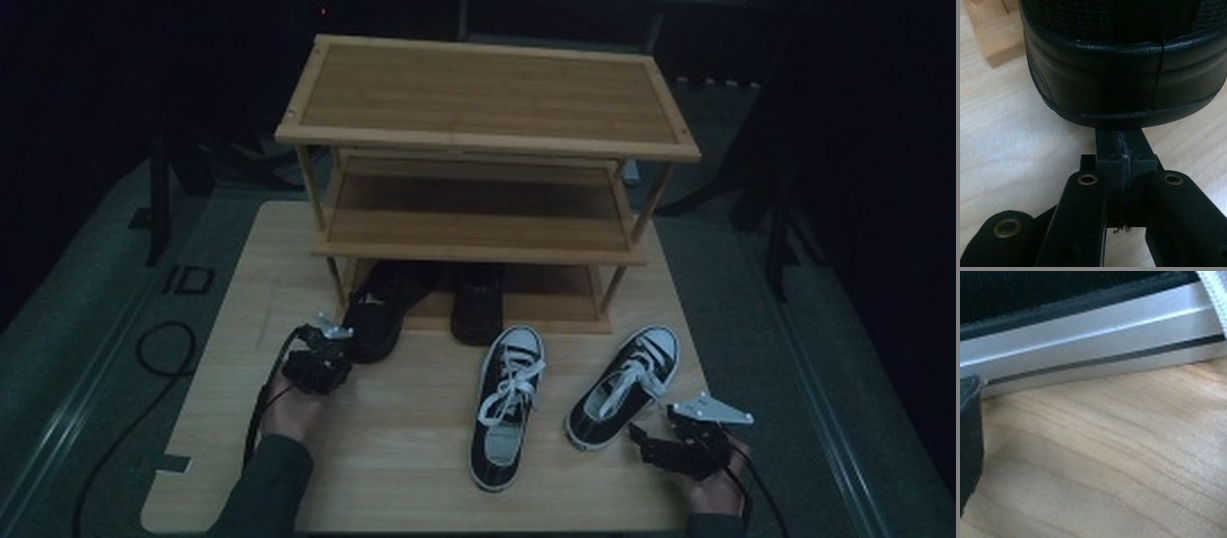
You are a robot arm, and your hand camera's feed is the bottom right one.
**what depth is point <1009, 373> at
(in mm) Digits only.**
107

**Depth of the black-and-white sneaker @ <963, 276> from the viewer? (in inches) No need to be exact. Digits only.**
3

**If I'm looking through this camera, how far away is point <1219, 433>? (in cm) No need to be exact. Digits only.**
11

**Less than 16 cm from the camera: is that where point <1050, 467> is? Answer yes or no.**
yes

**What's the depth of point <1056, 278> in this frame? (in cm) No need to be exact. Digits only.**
9

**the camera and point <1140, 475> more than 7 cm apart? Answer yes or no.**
yes

